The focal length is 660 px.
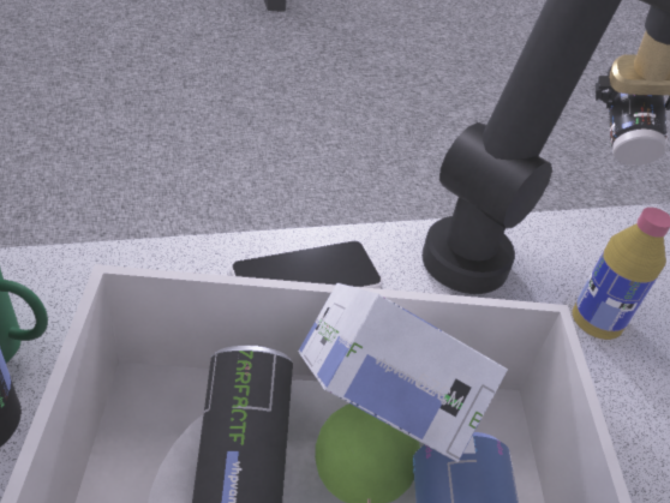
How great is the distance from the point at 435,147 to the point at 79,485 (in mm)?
1705

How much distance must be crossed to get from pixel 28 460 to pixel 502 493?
1.005ft

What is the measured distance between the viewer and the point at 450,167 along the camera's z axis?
673 mm

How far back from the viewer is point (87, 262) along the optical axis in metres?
0.71

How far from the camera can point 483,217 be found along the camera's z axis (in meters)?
0.69

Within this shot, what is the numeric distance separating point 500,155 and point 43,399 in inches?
17.69

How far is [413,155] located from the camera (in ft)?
6.63

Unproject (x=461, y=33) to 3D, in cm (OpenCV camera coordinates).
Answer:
(52.4, -90.2, 271.2)

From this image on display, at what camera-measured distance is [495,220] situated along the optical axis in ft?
2.20

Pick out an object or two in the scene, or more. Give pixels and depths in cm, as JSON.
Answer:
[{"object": "bottle", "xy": [623, 276], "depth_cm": 65.0}, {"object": "box", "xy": [400, 369], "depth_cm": 39.2}, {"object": "can", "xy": [244, 435], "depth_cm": 48.4}]

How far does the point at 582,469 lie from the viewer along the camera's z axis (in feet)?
1.63

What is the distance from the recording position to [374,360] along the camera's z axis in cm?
39.0

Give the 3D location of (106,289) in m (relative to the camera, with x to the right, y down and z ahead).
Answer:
(-0.187, 0.031, 0.552)

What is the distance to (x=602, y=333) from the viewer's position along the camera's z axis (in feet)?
2.31
